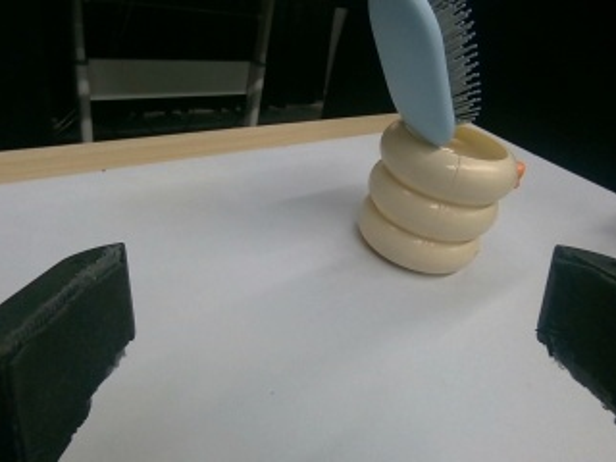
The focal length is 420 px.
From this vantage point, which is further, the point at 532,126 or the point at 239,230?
the point at 532,126

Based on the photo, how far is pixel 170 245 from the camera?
0.981 feet

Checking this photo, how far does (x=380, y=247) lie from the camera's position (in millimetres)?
331

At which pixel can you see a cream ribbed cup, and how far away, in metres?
(436,206), 0.297 metres

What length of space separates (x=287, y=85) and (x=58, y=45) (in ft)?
4.069

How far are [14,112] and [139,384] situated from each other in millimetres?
1351

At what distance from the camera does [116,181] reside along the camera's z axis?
0.348 metres

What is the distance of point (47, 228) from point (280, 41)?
2073 millimetres

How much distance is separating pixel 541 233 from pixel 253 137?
34.8 centimetres

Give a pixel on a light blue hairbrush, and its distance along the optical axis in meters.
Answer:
[426,58], 0.233 meters

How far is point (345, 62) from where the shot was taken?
1632mm

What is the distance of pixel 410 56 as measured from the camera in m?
0.241

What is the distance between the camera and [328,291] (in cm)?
29.4

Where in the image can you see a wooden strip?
(83, 160)

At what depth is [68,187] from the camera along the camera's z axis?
1.073 ft

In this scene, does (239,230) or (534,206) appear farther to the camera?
(534,206)

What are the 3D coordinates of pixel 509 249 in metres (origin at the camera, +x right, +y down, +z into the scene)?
(0.189, 0.017, 0.397)

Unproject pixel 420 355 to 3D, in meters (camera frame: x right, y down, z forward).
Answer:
(0.071, 0.079, 0.265)

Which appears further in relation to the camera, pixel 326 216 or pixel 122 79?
pixel 122 79

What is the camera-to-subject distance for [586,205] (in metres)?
0.520
